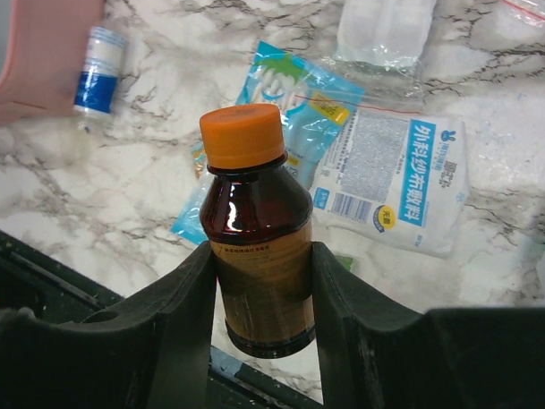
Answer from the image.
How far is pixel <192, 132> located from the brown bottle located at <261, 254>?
About 23.6 centimetres.
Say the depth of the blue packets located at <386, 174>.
About 25.3 centimetres.
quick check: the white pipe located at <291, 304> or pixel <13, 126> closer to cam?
Not in view.
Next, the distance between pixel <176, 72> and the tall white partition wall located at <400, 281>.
Can't see any tall white partition wall.
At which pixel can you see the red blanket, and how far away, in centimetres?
Not visible.
